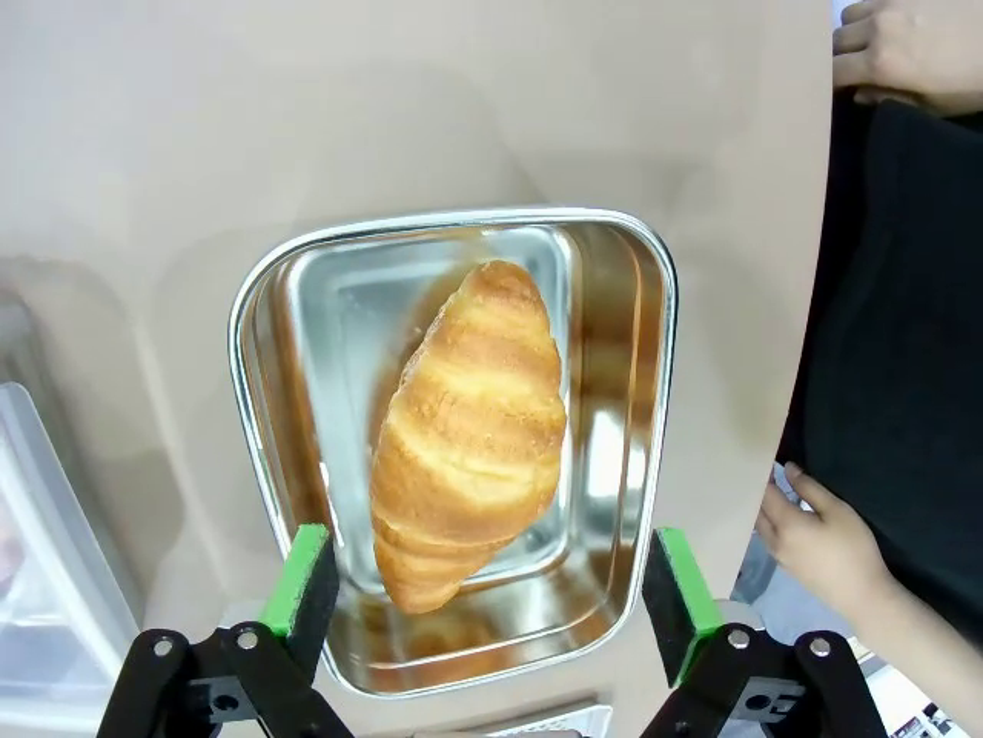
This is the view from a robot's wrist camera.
<question>To reach the croissant, does the metal tin @ (622, 463) need to go left or right, judging by the image?</question>
<answer>left</answer>
<question>Considering the gripper fingers open to 10 centimeters, is the croissant narrow enough to fit between them? True or false?</question>
<answer>True</answer>
